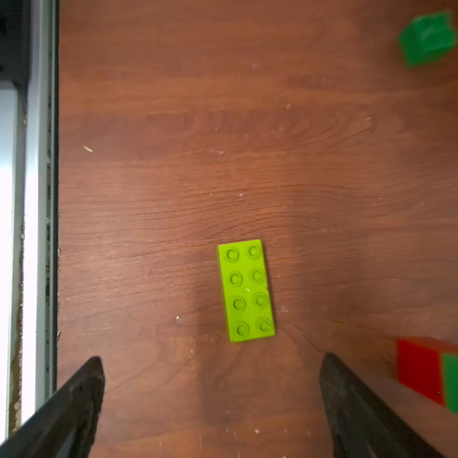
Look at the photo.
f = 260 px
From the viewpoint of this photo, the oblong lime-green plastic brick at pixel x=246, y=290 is 194 millimeters away.
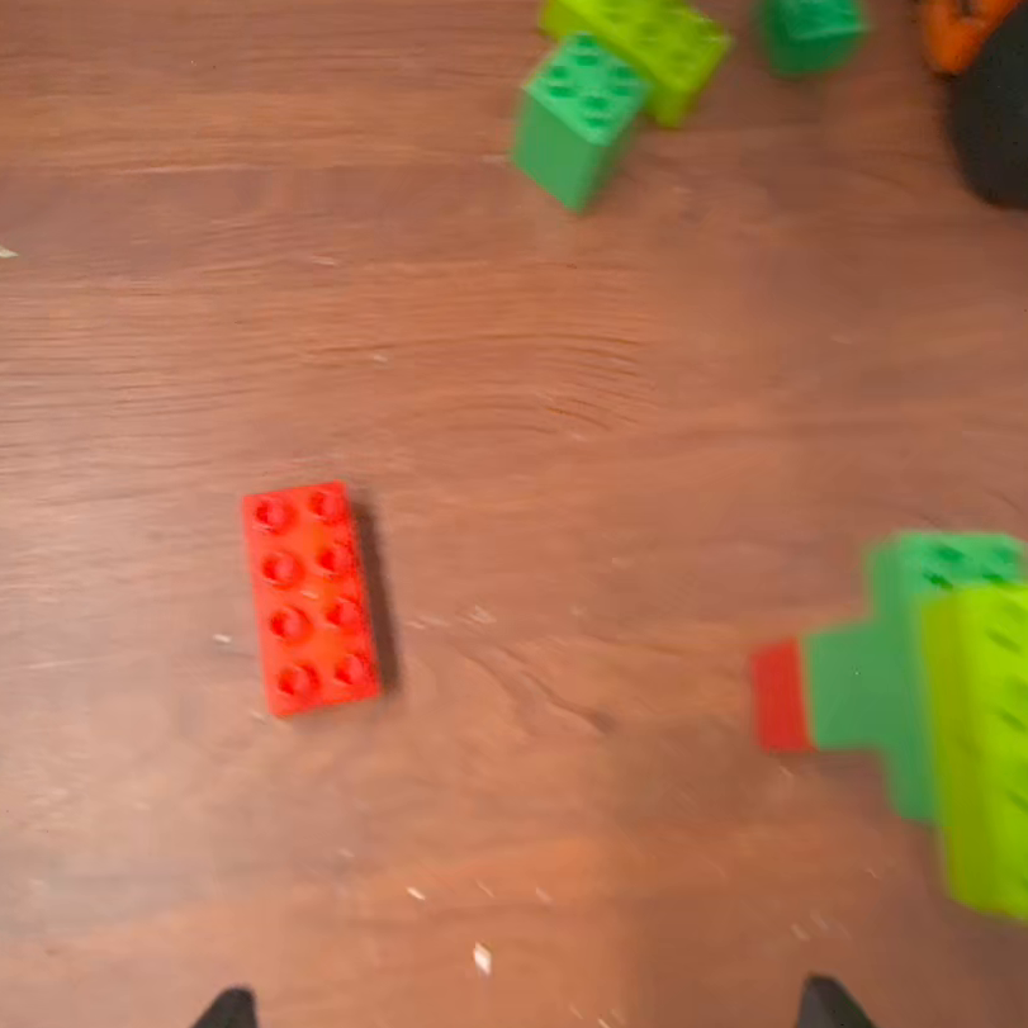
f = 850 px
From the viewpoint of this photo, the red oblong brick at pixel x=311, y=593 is 253 millimeters away.
